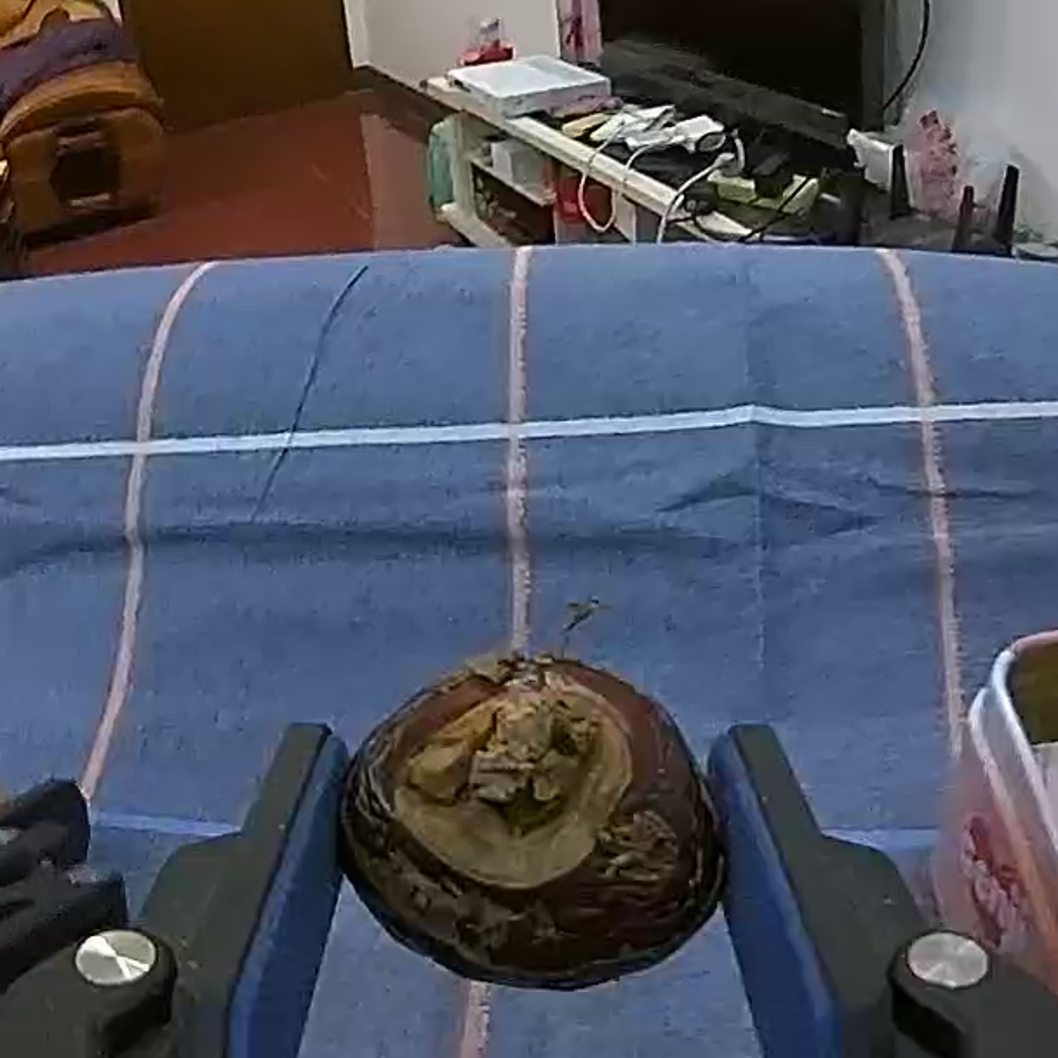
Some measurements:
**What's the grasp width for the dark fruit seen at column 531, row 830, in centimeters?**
3.7 centimeters

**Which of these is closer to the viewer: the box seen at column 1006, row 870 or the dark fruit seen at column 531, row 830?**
the dark fruit

